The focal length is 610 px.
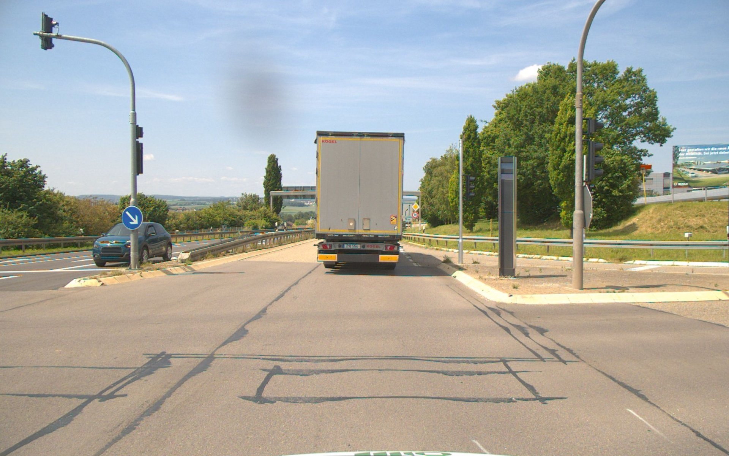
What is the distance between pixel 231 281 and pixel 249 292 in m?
2.36

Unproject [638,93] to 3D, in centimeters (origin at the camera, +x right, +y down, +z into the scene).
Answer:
(2080, -968, 4765)

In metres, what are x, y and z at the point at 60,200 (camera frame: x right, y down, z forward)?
(-22.01, -1.58, 43.57)

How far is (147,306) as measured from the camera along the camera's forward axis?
11.0 m

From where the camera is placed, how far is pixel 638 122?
46.7m

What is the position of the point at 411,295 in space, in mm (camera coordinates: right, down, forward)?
(872, 1431, 12962)

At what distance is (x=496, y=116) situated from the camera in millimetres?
59124

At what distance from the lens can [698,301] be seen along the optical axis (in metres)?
12.7

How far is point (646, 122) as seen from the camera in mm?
51802

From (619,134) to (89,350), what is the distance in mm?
49337

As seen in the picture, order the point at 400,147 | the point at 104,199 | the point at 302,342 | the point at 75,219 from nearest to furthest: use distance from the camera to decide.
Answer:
1. the point at 302,342
2. the point at 400,147
3. the point at 75,219
4. the point at 104,199

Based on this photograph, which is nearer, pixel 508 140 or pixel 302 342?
pixel 302 342

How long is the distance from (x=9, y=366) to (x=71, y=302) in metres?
5.43

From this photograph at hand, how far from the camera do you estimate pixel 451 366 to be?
21.8 feet

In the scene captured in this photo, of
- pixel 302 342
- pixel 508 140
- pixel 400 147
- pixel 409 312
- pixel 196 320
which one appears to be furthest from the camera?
pixel 508 140

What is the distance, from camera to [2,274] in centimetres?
1947

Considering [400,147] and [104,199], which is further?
[104,199]

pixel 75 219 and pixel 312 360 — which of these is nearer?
pixel 312 360

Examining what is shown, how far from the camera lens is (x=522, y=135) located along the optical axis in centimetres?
4687

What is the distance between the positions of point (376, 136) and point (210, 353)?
43.1 ft

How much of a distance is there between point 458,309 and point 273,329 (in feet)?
12.0

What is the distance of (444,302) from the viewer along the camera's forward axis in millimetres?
11908

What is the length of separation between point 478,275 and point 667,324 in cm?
722
